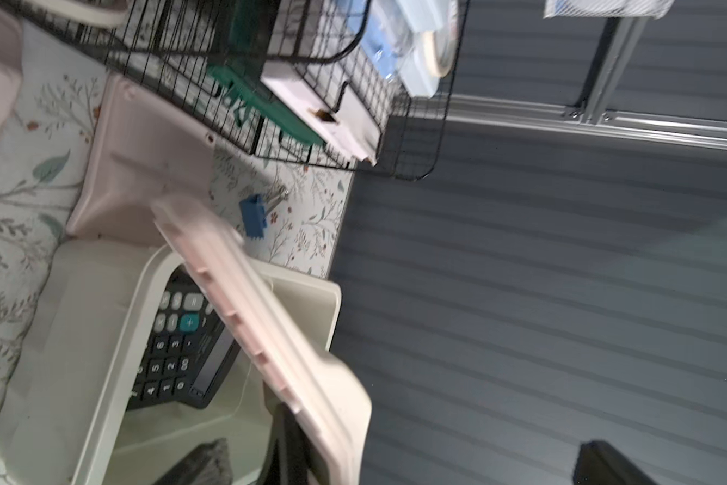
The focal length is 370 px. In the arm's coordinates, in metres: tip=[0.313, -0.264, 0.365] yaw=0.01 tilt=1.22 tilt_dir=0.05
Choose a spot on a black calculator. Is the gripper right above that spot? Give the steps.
Black calculator: at (180, 344)
Spot straight below the gripper: left of the image
Offset right in the image ≈ 0.161 m
Offset up in the image ≈ -0.162 m
Image right, in the arm's axes = (cos(yaw), sin(yaw)) = (cos(0.01), sin(0.01)) = (1.000, 0.010)
Image up, in the arm's axes = (-sin(yaw), cos(yaw)) = (-0.010, 1.000)
Move = offset right × image right + offset up × image up = 0.161 × (1.000, 0.010) + (-0.162) × (-0.010, 1.000) = (0.163, -0.160) m
Target = tip + move = (0.313, -0.264) + (0.163, -0.160) = (0.476, -0.424) m
Length of the move = √(0.163² + (-0.160)²) = 0.228 m
Lined up (within 0.02 m)? 0.228 ≥ 0.02, so no
